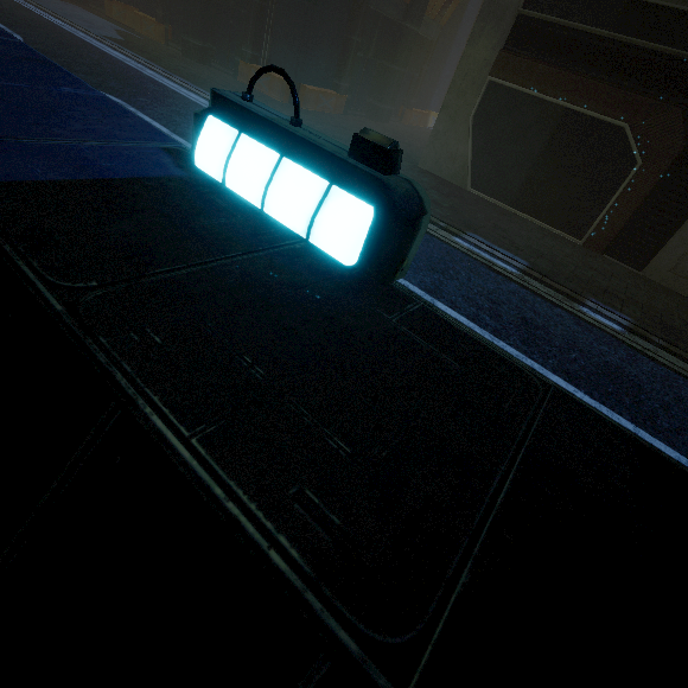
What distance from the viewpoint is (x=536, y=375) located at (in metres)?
1.47

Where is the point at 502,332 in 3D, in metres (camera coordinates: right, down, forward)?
(2.49, -0.21, 6.04)

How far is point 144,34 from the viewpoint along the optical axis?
19844 millimetres

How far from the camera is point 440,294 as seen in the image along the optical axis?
6.42m

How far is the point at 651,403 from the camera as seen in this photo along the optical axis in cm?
575

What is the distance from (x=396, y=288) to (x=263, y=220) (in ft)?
2.38

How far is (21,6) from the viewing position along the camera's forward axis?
15863mm

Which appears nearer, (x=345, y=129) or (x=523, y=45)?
(x=523, y=45)

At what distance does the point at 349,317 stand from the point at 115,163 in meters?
1.43

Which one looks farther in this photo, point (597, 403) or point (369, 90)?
point (369, 90)

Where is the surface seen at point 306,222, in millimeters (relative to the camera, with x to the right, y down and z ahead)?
(-161, -525, 1595)

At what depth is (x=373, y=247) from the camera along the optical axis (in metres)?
1.52

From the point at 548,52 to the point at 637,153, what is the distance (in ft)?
12.7

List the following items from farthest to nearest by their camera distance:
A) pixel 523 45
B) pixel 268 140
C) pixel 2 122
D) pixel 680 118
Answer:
pixel 523 45
pixel 680 118
pixel 2 122
pixel 268 140

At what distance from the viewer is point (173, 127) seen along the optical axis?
29.8 feet

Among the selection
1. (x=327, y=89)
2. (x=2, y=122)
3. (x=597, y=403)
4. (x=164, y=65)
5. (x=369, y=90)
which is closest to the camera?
(x=2, y=122)

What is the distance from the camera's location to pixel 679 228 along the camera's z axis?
10.6m

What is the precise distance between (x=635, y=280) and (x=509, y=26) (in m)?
8.32

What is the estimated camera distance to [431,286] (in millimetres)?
6558

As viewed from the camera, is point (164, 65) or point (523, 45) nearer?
point (523, 45)

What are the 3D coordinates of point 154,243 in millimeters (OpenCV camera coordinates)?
(-696, -374, 1366)

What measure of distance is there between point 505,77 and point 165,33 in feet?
58.5

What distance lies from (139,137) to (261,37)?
1868cm
